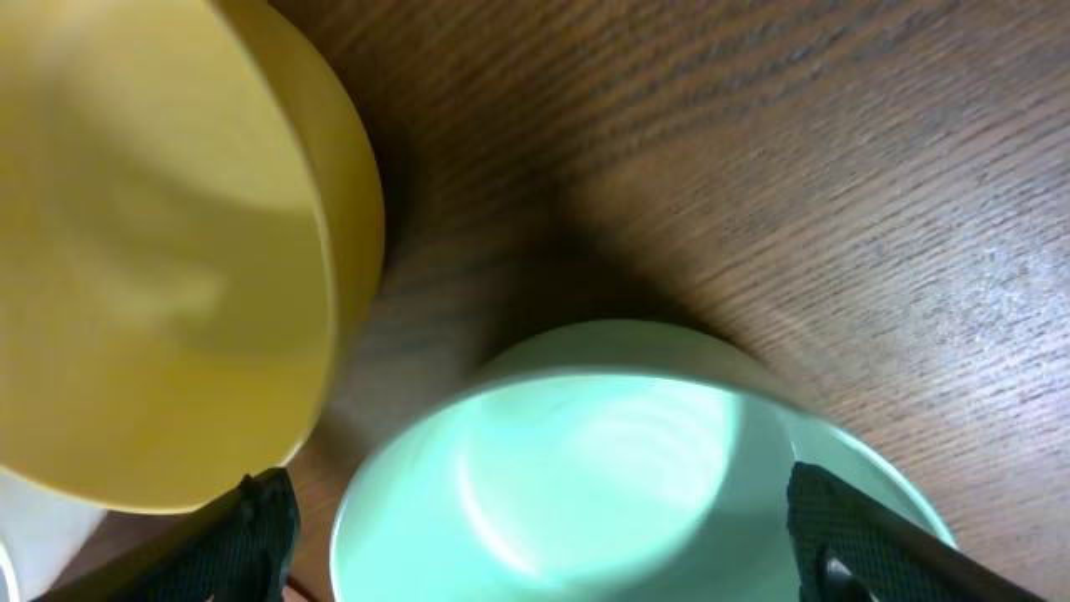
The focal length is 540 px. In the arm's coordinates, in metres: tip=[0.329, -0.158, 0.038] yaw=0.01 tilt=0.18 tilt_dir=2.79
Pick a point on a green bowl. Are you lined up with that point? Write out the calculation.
Green bowl: pixel (585, 485)
Going straight down, the gripper lands at: (561, 375)
Error right in the image ~ 0.008 m
Error up in the image ~ -0.035 m
Image right, in the arm's axes = (cos(yaw), sin(yaw)) = (cos(0.01), sin(0.01)) = (1.000, 0.010)
Image up, in the arm's axes = (-sin(yaw), cos(yaw)) = (-0.010, 1.000)
Move = error right * image right + error up * image up = 0.008 * (1.000, 0.010) + (-0.035) * (-0.010, 1.000) = (0.008, -0.035) m
Target = tip + move = (0.329, -0.158) + (0.008, -0.035) = (0.337, -0.193) m
Distance to move = sqrt(0.008**2 + (-0.035)**2) = 0.036 m
Lined up (within 0.02 m)? 0.036 >= 0.02, so no
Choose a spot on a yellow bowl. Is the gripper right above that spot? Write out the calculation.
Yellow bowl: pixel (191, 198)
Going straight down, the gripper lands at: (561, 375)
Error right in the image ~ -0.099 m
Error up in the image ~ 0.041 m
Image right, in the arm's axes = (cos(yaw), sin(yaw)) = (cos(0.01), sin(0.01)) = (1.000, 0.010)
Image up, in the arm's axes = (-sin(yaw), cos(yaw)) = (-0.010, 1.000)
Move = error right * image right + error up * image up = -0.099 * (1.000, 0.010) + 0.041 * (-0.010, 1.000) = (-0.099, 0.040) m
Target = tip + move = (0.329, -0.158) + (-0.099, 0.040) = (0.230, -0.118) m
Distance to move = sqrt((-0.099)**2 + 0.040**2) = 0.107 m
Lined up (within 0.02 m)? 0.107 >= 0.02, so no
